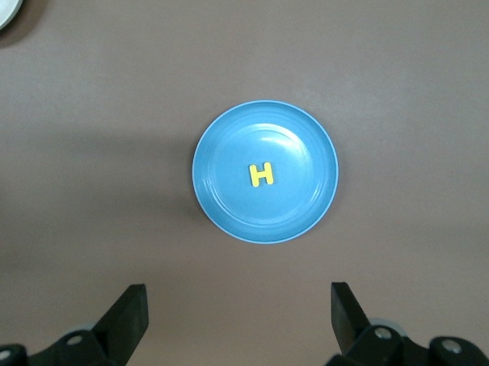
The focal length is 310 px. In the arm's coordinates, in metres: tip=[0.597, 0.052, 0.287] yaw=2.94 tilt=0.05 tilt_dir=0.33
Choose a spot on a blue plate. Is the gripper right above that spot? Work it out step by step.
Blue plate: pixel (264, 166)
Going straight down, the gripper lands at: (258, 187)
Offset right in the picture ≈ 0.009 m
Offset up in the picture ≈ 0.031 m
Picture right, in the arm's axes = (cos(yaw), sin(yaw)) = (cos(2.94), sin(2.94)) = (-0.980, 0.200)
Picture up, in the arm's axes = (-sin(yaw), cos(yaw)) = (-0.200, -0.980)
Move = offset right × picture right + offset up × picture up = 0.009 × (-0.980, 0.200) + 0.031 × (-0.200, -0.980) = (-0.015, -0.029) m
Goal = tip + move = (0.597, 0.052) + (-0.015, -0.029) = (0.582, 0.023) m
Distance to move = √((-0.015)² + (-0.029)²) = 0.033 m
Lined up (within 0.02 m)? 0.033 ≥ 0.02, so no
